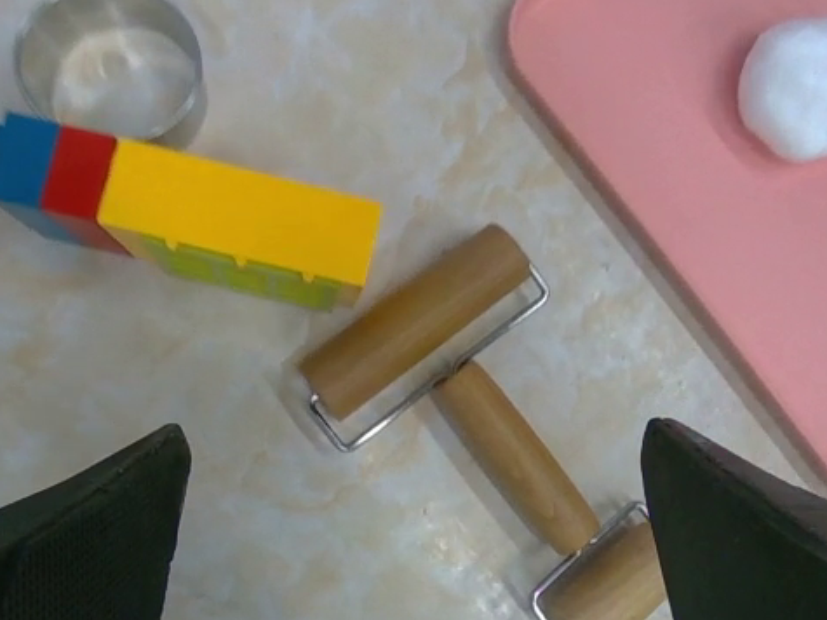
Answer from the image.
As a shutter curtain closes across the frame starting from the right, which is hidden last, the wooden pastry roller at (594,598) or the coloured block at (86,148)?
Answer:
The coloured block.
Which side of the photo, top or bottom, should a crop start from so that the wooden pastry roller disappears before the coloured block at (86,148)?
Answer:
Bottom.
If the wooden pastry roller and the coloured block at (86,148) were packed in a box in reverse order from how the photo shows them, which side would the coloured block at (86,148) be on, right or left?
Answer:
Right.
